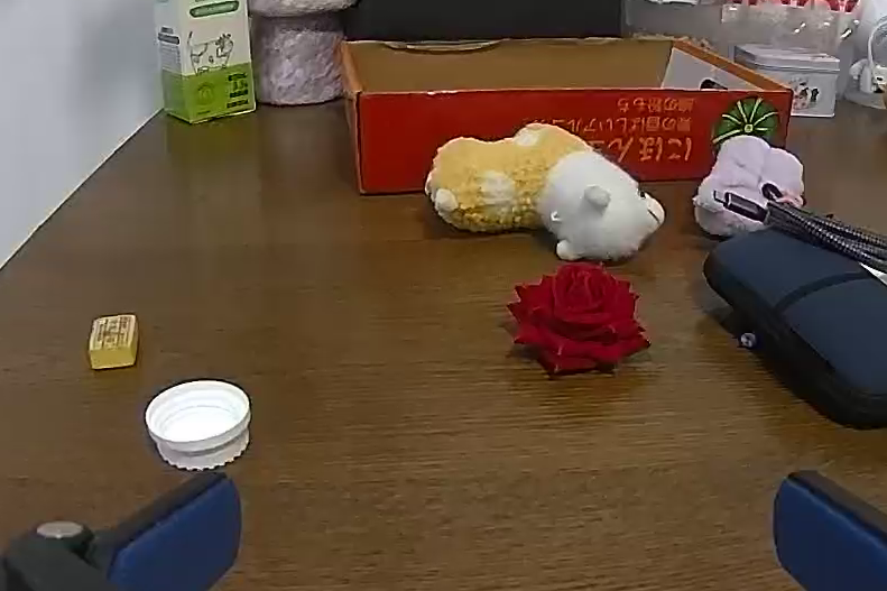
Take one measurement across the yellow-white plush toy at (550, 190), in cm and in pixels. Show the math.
Actual size: about 13.8 cm
Endpoints: (435, 156), (661, 223)
Apparent size = sqrt((661 - 435)^2 + (223 - 156)^2) = 236 px
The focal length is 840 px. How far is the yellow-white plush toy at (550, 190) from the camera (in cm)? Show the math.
Depth = focal length * actual size / apparent size = 840 * 13.8 / 236 = 49.1 cm
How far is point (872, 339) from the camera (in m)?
0.341
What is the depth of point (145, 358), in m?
0.367
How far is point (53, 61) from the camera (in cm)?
86.1
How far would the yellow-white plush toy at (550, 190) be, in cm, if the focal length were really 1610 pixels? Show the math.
Depth = focal length * actual size / apparent size = 1610 * 13.8 / 236 = 94.1 cm
